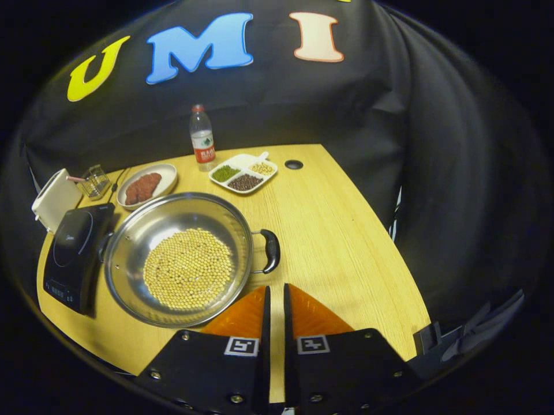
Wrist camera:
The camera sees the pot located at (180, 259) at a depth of 288 mm.
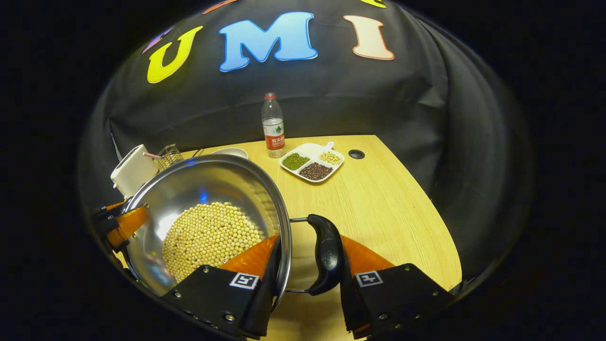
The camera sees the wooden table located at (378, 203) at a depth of 309 mm.
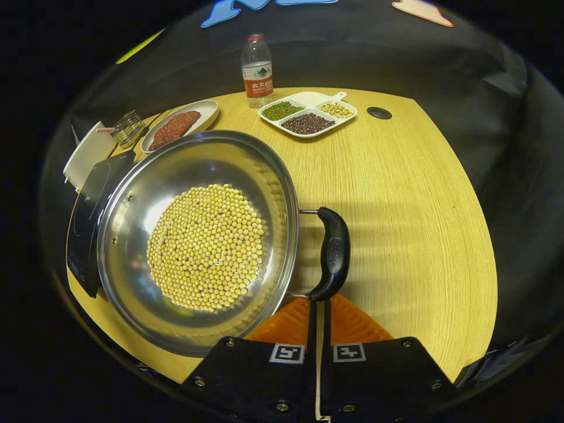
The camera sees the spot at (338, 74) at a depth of 362 mm.
